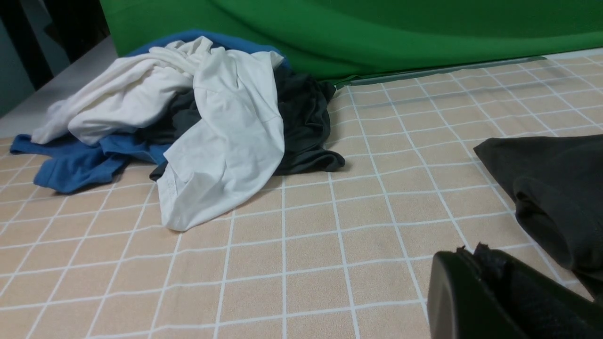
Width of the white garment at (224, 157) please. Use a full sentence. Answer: The white garment at (224, 157) is approximately 4.1 inches in width.
